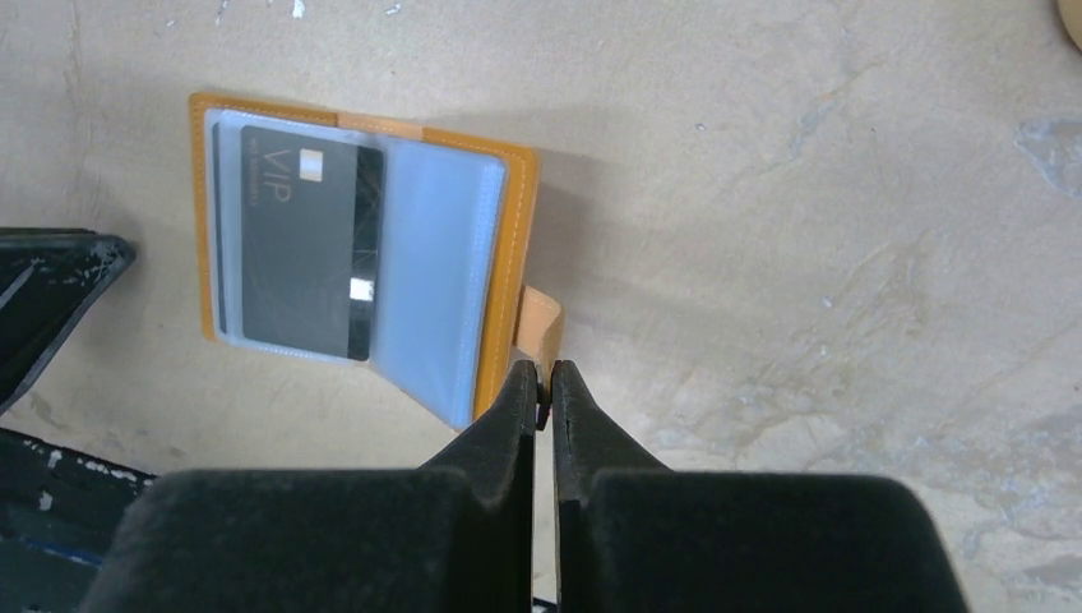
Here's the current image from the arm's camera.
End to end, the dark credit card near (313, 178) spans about eight centimetres.
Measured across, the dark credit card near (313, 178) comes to five centimetres.
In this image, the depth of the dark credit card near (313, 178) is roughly twenty centimetres.
